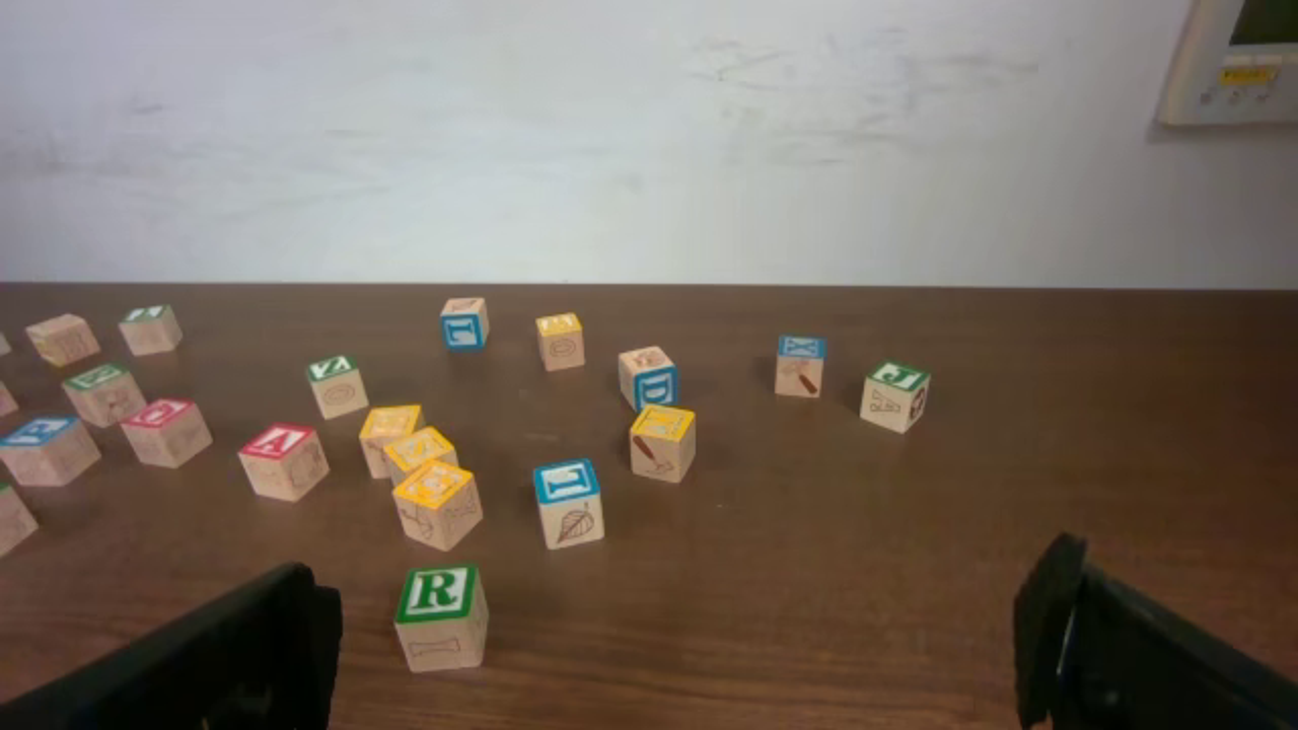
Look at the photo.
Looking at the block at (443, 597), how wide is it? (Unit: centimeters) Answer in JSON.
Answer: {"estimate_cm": 3.8}
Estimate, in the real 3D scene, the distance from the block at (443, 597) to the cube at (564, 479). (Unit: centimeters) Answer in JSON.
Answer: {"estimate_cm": 8.5}
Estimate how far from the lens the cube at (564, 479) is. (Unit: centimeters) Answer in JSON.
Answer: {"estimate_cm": 33.8}
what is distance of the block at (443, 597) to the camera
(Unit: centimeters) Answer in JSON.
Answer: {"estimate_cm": 27.6}
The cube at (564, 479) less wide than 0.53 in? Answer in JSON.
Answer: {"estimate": false}
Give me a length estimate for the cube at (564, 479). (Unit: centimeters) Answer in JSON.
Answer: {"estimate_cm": 4.2}
